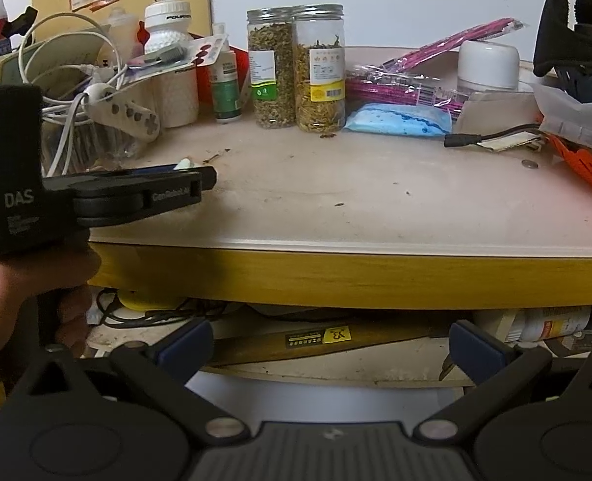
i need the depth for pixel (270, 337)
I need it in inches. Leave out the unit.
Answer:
13.9
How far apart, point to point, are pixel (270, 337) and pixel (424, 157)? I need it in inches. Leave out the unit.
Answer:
9.1
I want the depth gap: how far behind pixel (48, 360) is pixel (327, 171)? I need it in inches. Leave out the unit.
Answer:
9.5
